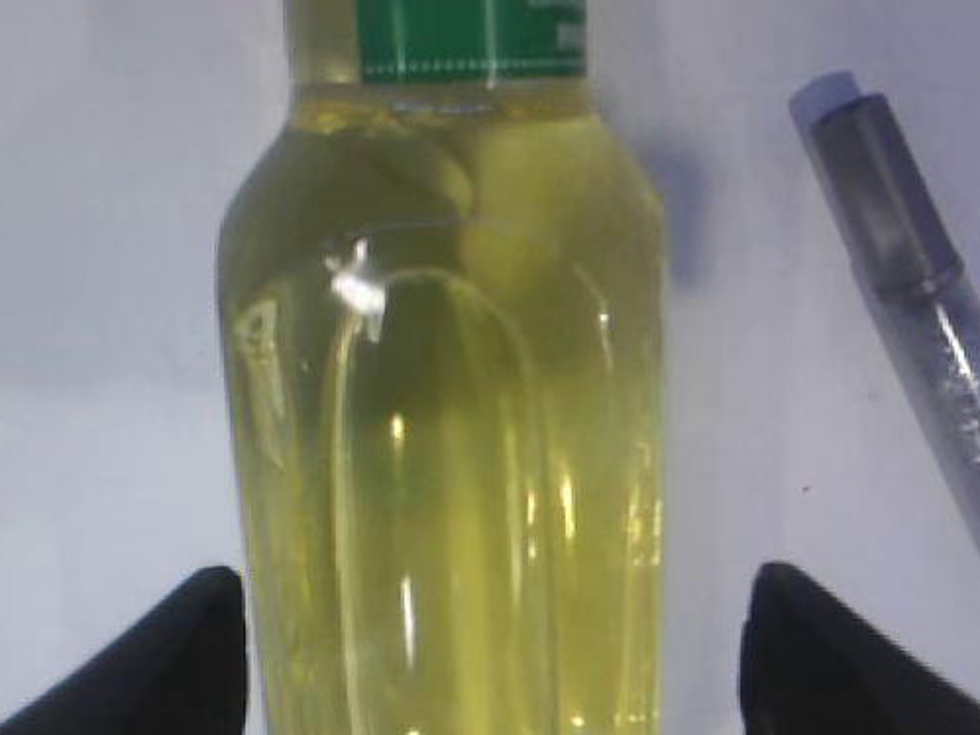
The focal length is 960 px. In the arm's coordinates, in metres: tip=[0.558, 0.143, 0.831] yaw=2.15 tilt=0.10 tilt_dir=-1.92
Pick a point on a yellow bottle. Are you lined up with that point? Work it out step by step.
Yellow bottle: at (446, 529)
Where the gripper would land: (510, 448)
Gap right in the picture ≈ -0.006 m
Gap up in the picture ≈ 0.009 m (measured in the arm's xy plane; from this camera angle, the point appears below the landing spot)
Picture right, in the arm's axes = (cos(yaw), sin(yaw)) = (cos(2.15), sin(2.15)) = (-0.547, 0.837)
Picture up, in the arm's axes = (-sin(yaw), cos(yaw)) = (-0.837, -0.547)
Move = gap right × picture right + gap up × picture up = -0.006 × (-0.547, 0.837) + 0.009 × (-0.837, -0.547) = (-0.004, -0.010) m
Goal = tip + move = (0.558, 0.143) + (-0.004, -0.010) = (0.554, 0.133) m
Distance to move = √((-0.004)² + (-0.010)²) = 0.011 m
Lined up (within 0.02 m)? 0.011 < 0.02, so yes
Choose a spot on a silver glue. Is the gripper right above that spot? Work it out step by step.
Silver glue: at (977, 399)
Where the gripper would land: (510, 448)
Gap right in the picture ≈ 0.079 m
Gap up in the picture ≈ 0.014 m
Picture right, in the arm's axes = (cos(yaw), sin(yaw)) = (cos(2.15), sin(2.15)) = (-0.547, 0.837)
Picture up, in the arm's axes = (-sin(yaw), cos(yaw)) = (-0.837, -0.547)
Move = gap right × picture right + gap up × picture up = 0.079 × (-0.547, 0.837) + 0.014 × (-0.837, -0.547) = (-0.055, 0.058) m
Goal = tip + move = (0.558, 0.143) + (-0.055, 0.058) = (0.503, 0.201) m
Distance to move = √((-0.055)² + 0.058²) = 0.080 m
Lined up (within 0.02 m)? 0.080 ≥ 0.02, so no
